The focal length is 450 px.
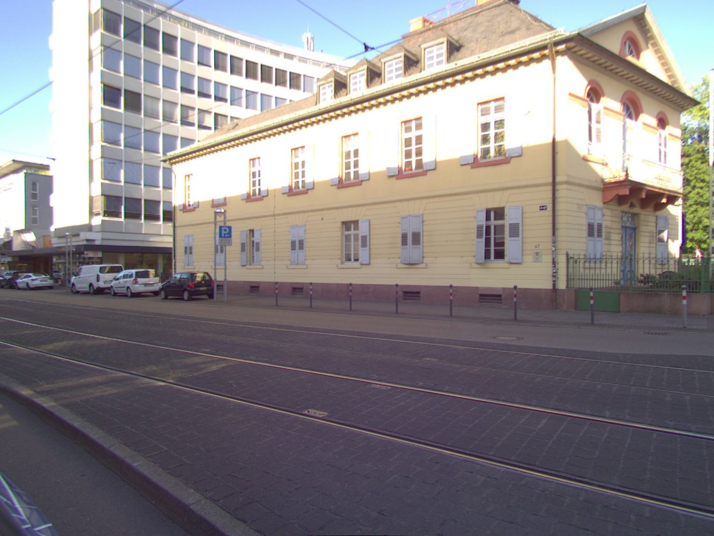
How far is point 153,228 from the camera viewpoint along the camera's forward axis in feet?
140

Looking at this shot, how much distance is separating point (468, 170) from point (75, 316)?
1464cm

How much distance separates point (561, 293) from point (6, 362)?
586 inches

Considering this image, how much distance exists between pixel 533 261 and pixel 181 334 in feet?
39.1

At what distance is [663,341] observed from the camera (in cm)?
902

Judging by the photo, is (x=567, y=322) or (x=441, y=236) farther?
(x=441, y=236)

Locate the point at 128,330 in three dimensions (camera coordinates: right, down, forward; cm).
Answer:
(-535, 141, 1047)

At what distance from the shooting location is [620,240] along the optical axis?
17.2m

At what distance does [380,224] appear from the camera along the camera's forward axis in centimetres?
1996

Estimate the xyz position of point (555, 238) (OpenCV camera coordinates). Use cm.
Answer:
(681, -98, 1525)

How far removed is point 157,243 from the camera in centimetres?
4316

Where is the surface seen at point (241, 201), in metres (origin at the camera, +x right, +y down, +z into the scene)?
(-6.81, -3.79, 26.29)

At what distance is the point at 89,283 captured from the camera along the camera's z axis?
2986 cm

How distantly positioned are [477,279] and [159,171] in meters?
36.6

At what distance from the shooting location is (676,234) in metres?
20.1

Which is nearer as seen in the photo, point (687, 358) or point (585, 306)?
point (687, 358)

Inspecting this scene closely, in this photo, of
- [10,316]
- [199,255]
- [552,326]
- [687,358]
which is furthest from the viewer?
[199,255]

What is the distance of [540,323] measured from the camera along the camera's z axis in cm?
1231

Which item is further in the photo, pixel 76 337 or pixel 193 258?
pixel 193 258

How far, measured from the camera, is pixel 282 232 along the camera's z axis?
79.0ft

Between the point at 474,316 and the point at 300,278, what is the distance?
11.3 metres

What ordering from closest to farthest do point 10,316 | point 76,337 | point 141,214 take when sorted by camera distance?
1. point 76,337
2. point 10,316
3. point 141,214

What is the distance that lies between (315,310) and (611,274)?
11254 mm
